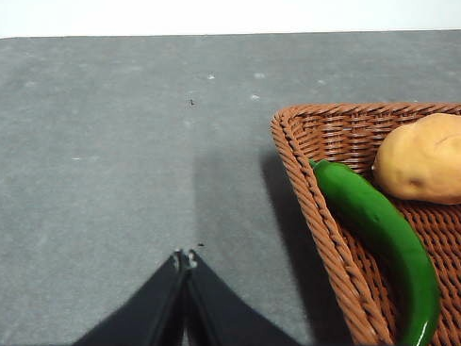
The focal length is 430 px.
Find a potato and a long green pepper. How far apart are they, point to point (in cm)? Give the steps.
Potato: pixel (427, 158), depth ≈ 29.0 cm
Long green pepper: pixel (364, 209), depth ≈ 27.4 cm
Gap in the image plane ≈ 5.9 cm
Depth gap = 29.0 - 27.4 = 1.6 cm
Total distance = √(gap in the image plane² + depth gap²) = √(5.9² + 1.6²) = 6.1 cm
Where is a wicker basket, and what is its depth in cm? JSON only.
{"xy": [345, 134], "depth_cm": 35.2}
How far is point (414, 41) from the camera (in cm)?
66.8
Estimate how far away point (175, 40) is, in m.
0.696
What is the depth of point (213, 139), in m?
0.426
